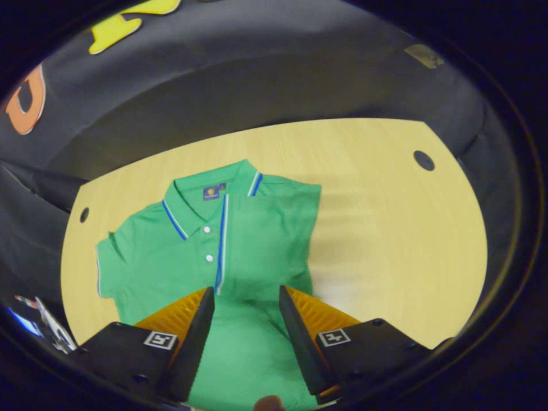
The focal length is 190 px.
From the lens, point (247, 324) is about 17.6 cm away.
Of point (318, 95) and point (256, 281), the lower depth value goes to point (256, 281).
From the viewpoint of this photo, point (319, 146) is 31.4 cm away.
